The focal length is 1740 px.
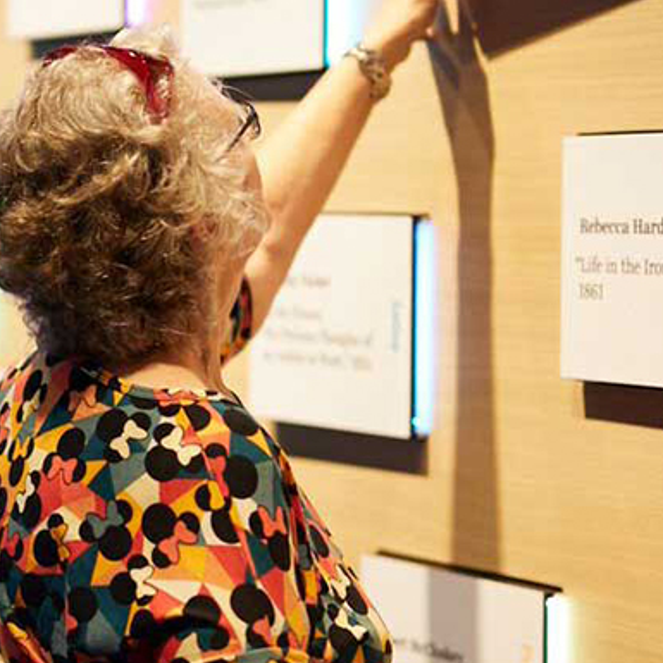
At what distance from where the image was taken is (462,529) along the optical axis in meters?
2.25

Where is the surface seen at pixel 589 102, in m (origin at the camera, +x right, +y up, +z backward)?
(0.30, 0.27, -2.05)

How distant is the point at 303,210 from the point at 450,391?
31 centimetres

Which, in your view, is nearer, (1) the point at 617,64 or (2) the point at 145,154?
(2) the point at 145,154

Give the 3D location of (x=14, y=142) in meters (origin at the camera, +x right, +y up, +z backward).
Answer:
(-0.28, 0.17, -1.55)

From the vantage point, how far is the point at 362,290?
2.36m

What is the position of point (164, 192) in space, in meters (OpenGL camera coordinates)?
(-0.15, 0.12, -1.51)

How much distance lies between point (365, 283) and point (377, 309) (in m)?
0.04

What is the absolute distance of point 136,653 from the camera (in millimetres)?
1467

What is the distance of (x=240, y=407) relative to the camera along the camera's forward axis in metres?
1.55

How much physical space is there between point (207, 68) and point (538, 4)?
651 millimetres

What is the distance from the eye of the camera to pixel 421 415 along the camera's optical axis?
229 centimetres

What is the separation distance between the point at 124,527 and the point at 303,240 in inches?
35.8

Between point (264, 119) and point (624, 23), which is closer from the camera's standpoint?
point (624, 23)

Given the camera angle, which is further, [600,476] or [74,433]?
[600,476]

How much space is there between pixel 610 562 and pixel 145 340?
2.48ft

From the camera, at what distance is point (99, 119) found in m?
1.51

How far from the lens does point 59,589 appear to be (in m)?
1.52

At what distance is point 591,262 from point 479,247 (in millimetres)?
215

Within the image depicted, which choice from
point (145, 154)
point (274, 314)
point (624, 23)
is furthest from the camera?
point (274, 314)

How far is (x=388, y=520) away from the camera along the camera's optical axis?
2.37 m

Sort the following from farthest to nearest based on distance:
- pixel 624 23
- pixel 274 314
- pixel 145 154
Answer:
pixel 274 314 > pixel 624 23 > pixel 145 154

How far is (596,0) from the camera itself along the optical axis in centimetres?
204
